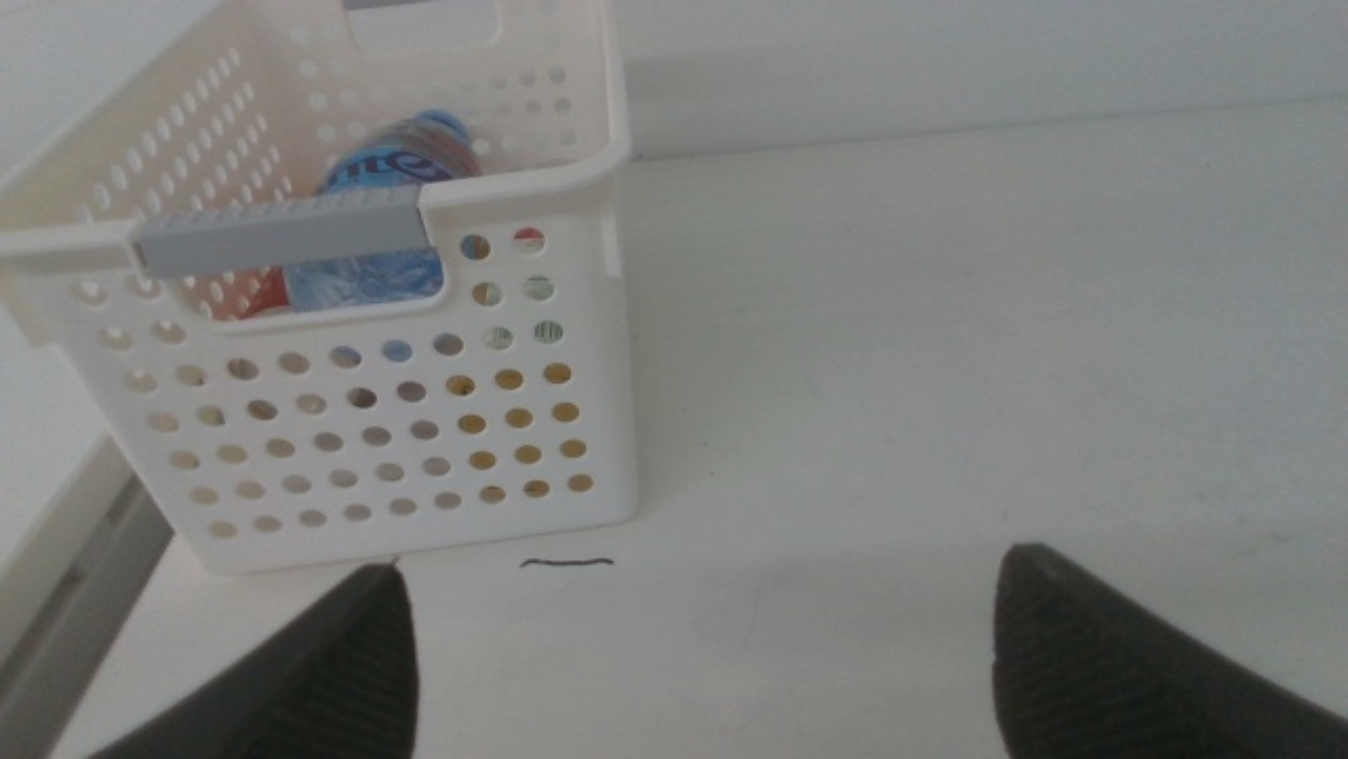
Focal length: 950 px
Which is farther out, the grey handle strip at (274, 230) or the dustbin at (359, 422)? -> The dustbin.
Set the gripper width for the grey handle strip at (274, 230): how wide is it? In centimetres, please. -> Approximately 1.6 cm.
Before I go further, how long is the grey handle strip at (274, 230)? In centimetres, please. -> Approximately 7.6 cm.
